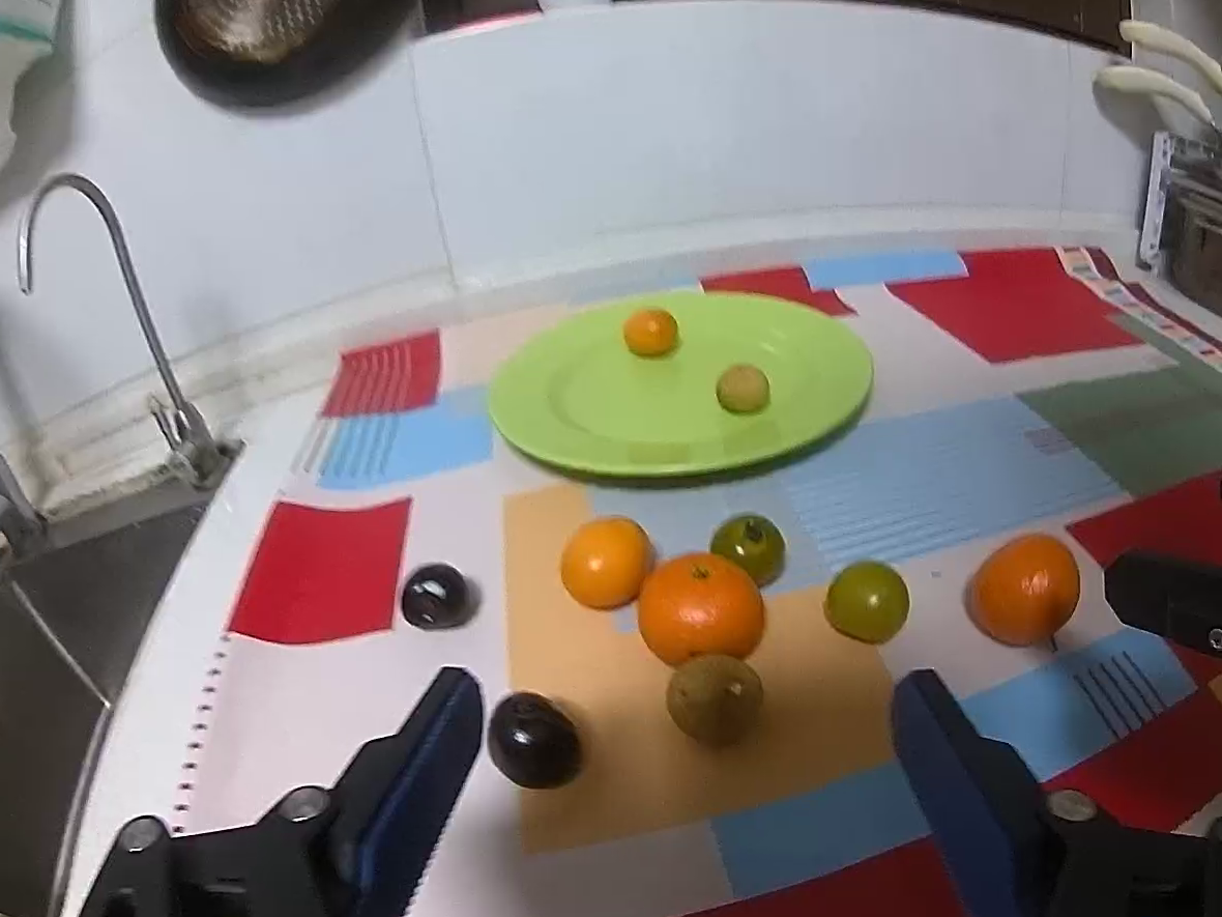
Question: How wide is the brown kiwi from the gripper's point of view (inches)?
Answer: about 1.1 inches

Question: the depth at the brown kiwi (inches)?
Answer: about 6.9 inches

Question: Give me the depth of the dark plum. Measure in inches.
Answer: about 6.6 inches

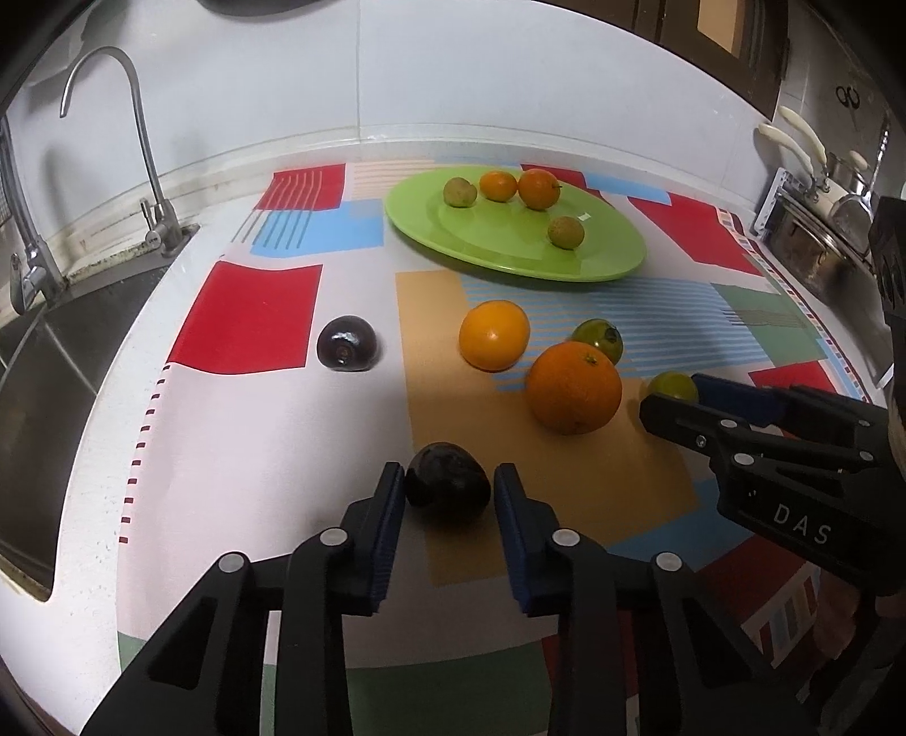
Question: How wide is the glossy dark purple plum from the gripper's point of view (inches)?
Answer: about 1.1 inches

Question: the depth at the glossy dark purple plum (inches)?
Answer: about 5.8 inches

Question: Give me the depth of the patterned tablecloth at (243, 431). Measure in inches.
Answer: about 5.3 inches

